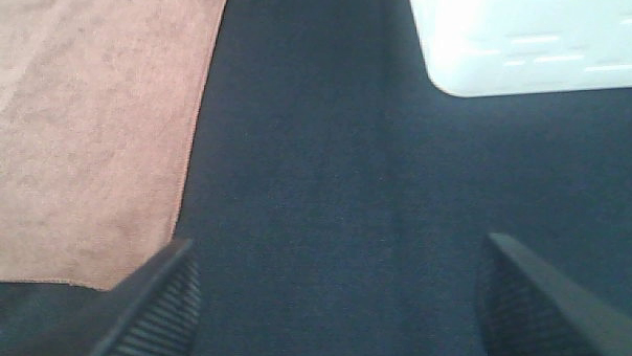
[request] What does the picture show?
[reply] It shows a gripper's view of a dark surface with a pinkish-orange cloth and part of a white container on it.
[request] Measure the sideways offset of the white bin at [527, 0] from the jaws. Use cm. No need to be exact.
[reply] The left/right gap between the gripper fingers and the white bin at [527, 0] measures 14 centimetres to the right.
[request] How much do I need to move up or down, in my own frame, to center the gripper on the white bin at [527, 0], in cm? No need to be exact.
[reply] Measured in the wrist cam image, the white bin at [527, 0]'s vertical distance from the end effector's aim line is 3 centimetres up.
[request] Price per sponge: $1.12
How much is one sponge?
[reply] $1.12
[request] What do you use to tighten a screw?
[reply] A screwdriver
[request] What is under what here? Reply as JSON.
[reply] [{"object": "dark cloth-like surface", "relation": "under", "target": "pinkish-orange cloth"}, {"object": "dark cloth-like surface", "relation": "under", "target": "white container"}]
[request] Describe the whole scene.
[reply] A dark blue, cloth-like surface fills most of the view. A pinkish-orange cloth lies on the left, and part of a shiny white container shows at the top right. Two blurry, ridged gripper fingers reach in from the bottom corners.
[request] How far ahead along the tool axis is the white bin at [527, 0] from the TCP, in cm? No need to be exact.
[reply] The white bin at [527, 0] lies ahead of the gripper tips, along the gripper axis, by 27 centimetres.
